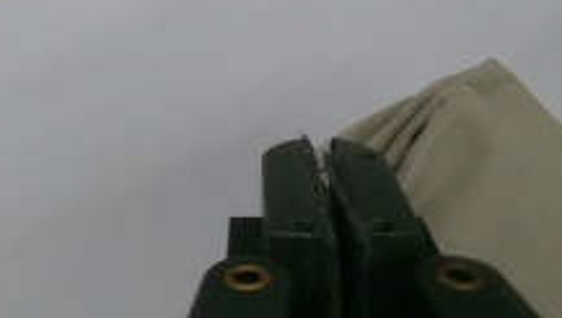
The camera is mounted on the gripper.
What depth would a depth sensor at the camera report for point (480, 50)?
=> 12.7 inches.
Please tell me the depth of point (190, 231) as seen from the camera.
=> 9.7 inches.
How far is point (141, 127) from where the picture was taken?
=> 10.7 inches.
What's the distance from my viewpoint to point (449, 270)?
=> 2.9 inches.
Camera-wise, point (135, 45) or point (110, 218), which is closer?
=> Point (110, 218).
